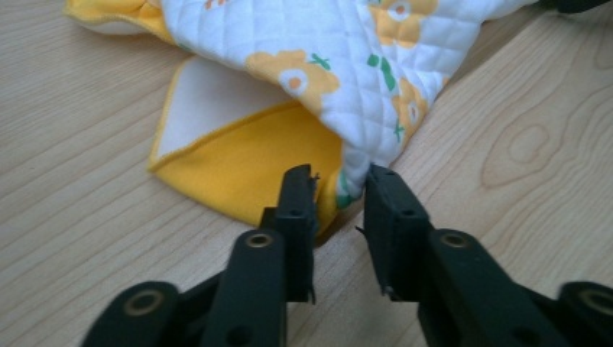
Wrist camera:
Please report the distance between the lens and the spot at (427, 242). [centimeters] about 7.1cm
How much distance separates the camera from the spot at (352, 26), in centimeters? about 9.3cm
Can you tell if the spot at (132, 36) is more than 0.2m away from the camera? no
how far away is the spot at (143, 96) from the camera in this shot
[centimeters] about 14.2cm
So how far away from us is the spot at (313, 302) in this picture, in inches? about 4.1in
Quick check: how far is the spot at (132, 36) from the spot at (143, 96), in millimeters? about 41mm
